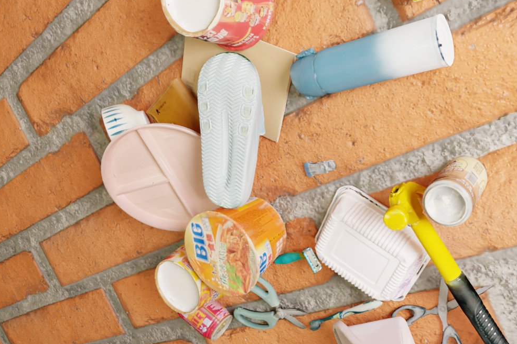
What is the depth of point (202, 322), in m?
0.920
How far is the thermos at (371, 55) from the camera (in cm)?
63.8
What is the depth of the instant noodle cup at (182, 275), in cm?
89.6
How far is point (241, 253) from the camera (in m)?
0.758
